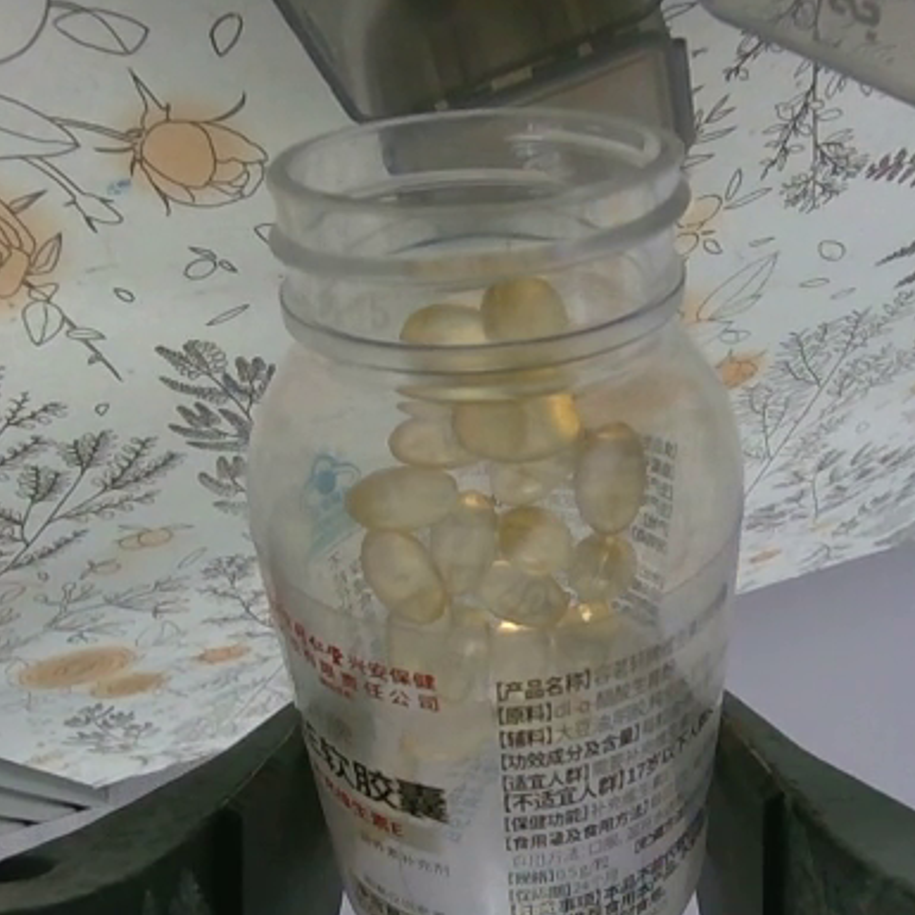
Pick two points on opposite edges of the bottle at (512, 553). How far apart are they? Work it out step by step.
Physical size ≈ 4.4 cm
Edges: (260, 553), (735, 553)
Size in pixels = 735 - 260 = 475 px
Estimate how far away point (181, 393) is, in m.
0.188
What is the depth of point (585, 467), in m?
0.074
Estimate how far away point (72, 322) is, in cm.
15.7
